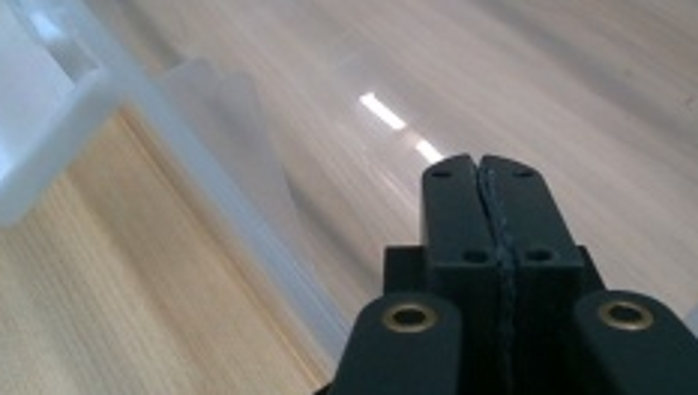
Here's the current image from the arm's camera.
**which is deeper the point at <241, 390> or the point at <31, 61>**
The point at <241, 390> sits farther back.

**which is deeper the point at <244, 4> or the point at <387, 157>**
The point at <244, 4> sits farther back.

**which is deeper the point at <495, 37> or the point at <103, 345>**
The point at <495, 37> sits farther back.

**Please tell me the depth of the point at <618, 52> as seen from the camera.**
25.6cm or so.

